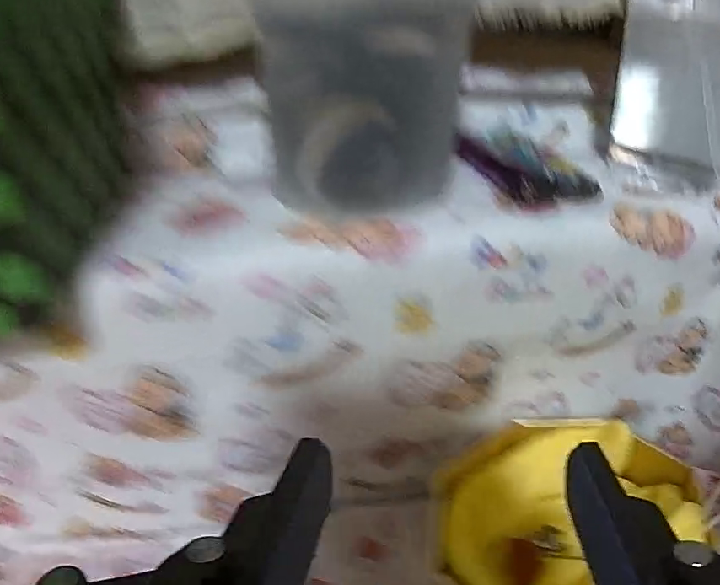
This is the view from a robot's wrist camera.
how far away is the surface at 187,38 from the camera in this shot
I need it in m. approx. 0.209 m
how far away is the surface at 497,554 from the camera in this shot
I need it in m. approx. 0.193 m
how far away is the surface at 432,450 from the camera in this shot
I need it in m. approx. 0.238 m
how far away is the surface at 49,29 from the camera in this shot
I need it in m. approx. 0.135 m
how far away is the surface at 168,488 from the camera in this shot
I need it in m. approx. 0.219 m
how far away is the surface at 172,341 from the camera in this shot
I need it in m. approx. 0.181 m
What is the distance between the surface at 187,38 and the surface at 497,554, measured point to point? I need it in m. approx. 0.265 m
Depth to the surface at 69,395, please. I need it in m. approx. 0.183 m
